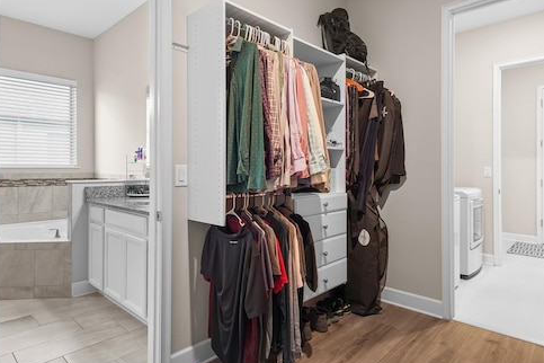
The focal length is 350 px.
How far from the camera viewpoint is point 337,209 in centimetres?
257

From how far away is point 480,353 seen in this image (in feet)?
6.93

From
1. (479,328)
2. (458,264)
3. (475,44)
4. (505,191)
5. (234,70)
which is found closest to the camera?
(234,70)

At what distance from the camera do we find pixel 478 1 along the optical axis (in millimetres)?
2356

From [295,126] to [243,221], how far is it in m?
0.60

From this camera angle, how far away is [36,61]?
14.6 feet

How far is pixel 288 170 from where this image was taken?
191cm

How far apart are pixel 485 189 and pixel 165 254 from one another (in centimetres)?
375

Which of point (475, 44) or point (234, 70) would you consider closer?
point (234, 70)

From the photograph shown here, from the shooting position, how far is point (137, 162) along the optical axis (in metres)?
4.15

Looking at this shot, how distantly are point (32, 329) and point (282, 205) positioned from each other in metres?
2.05

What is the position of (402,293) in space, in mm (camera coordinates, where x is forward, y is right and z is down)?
(2839, 1076, 917)

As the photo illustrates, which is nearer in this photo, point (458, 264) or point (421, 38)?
point (421, 38)

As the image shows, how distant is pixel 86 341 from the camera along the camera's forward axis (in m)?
2.52

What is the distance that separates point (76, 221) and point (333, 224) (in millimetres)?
2401

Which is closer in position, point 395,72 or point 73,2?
point 395,72

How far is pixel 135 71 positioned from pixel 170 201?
103 inches

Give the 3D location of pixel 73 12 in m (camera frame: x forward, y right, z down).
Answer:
(4.07, -2.23, -1.91)

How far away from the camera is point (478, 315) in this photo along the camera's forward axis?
8.63ft

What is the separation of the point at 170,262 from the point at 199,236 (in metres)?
0.22

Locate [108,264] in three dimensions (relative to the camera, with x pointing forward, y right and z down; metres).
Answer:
(3.05, -1.34, 0.68)

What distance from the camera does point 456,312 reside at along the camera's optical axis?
2.68 m

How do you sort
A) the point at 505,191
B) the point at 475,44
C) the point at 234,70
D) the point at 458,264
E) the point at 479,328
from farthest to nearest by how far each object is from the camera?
the point at 505,191 → the point at 475,44 → the point at 458,264 → the point at 479,328 → the point at 234,70
